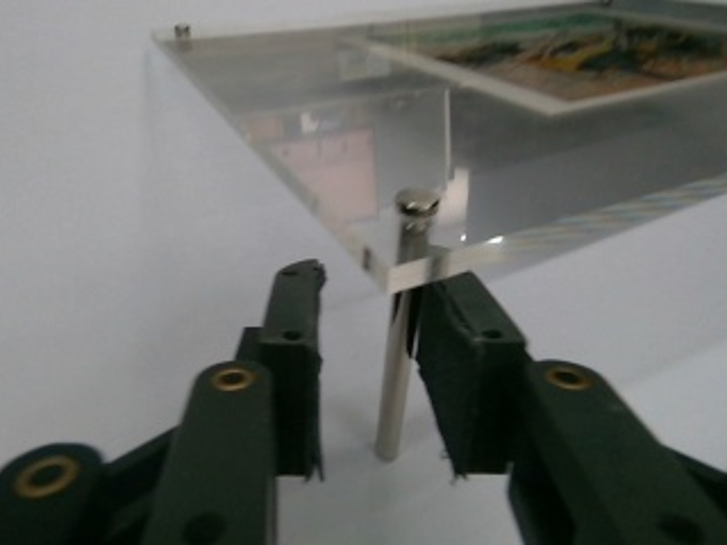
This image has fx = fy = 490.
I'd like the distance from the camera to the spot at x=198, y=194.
17.9 centimetres.

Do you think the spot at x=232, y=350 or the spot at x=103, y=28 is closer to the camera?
The spot at x=232, y=350.

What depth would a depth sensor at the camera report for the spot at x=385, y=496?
11.7 centimetres.

